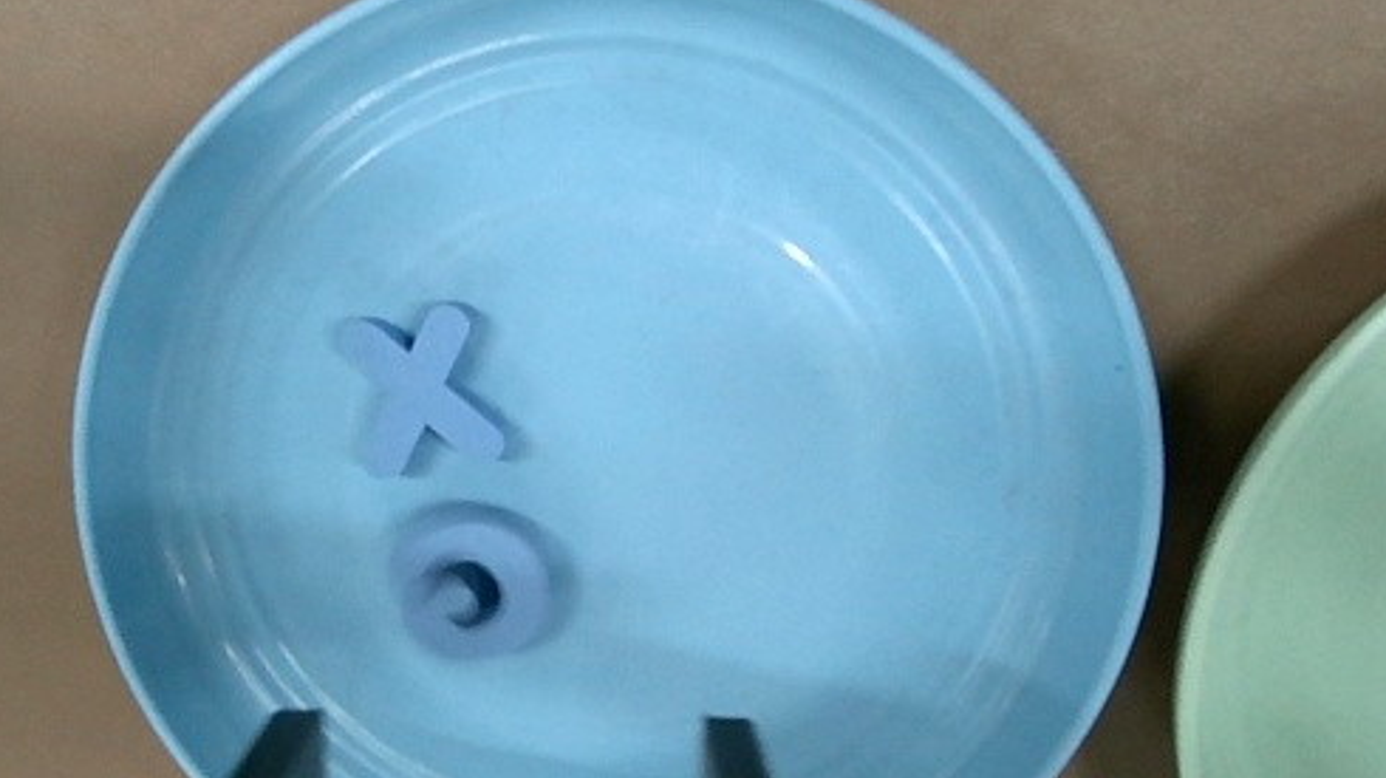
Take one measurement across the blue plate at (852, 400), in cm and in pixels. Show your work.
Physical span: about 19.6 cm
Opposite edges: (109, 633), (1123, 275)
Span in pixels = sqrt((1123 - 109)^2 + (633 - 275)^2) = 1075 px
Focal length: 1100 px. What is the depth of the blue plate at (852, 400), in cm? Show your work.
Depth = focal length * physical span / span in pixels = 1100 * 19.6 / 1075 = 20.1 cm
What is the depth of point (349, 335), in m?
0.211
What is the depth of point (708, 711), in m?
0.231
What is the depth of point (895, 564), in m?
0.220
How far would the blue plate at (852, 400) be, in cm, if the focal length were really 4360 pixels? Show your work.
Depth = focal length * physical span / span in pixels = 4360 * 19.6 / 1075 = 79.5 cm
